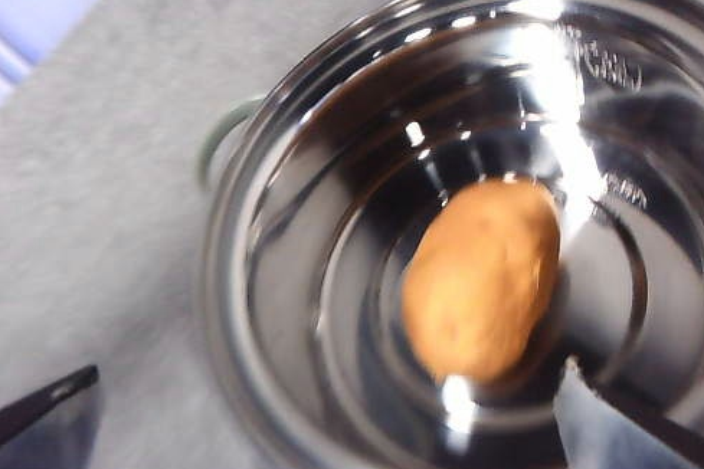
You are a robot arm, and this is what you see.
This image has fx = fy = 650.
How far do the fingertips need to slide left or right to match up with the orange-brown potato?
6.3cm right

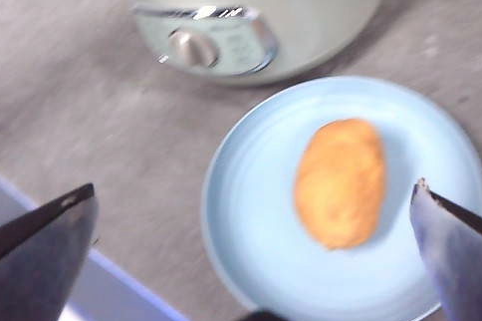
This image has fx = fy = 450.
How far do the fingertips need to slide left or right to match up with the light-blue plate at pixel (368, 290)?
7.6cm right

